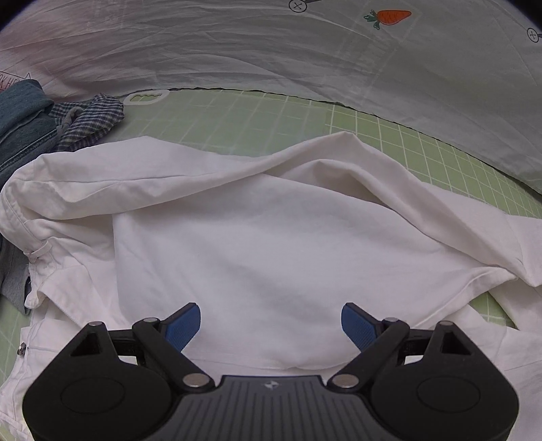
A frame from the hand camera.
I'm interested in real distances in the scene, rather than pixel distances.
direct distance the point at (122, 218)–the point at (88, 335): 5.6 in
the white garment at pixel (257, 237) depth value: 8.4 in
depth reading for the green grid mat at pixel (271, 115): 13.0 in
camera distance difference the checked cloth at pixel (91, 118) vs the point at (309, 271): 3.0 in
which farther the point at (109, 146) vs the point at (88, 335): The point at (109, 146)
